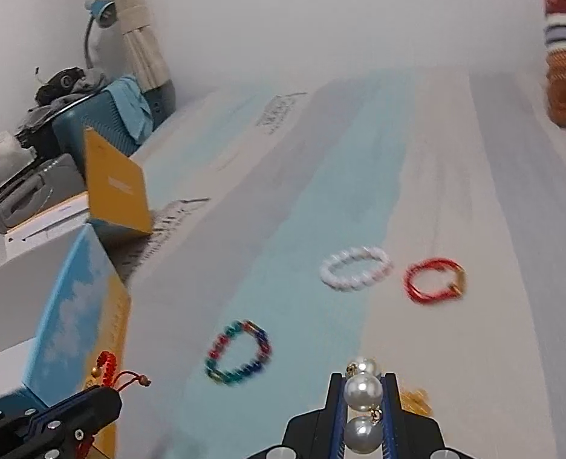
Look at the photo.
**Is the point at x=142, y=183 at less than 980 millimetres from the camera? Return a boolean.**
true

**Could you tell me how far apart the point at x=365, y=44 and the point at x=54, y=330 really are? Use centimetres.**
114.0 centimetres

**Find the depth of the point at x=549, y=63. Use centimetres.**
62.7 centimetres

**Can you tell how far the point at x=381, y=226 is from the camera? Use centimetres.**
45.4 centimetres

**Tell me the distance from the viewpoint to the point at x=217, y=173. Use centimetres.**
78.7 centimetres

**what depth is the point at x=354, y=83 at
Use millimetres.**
1076 millimetres

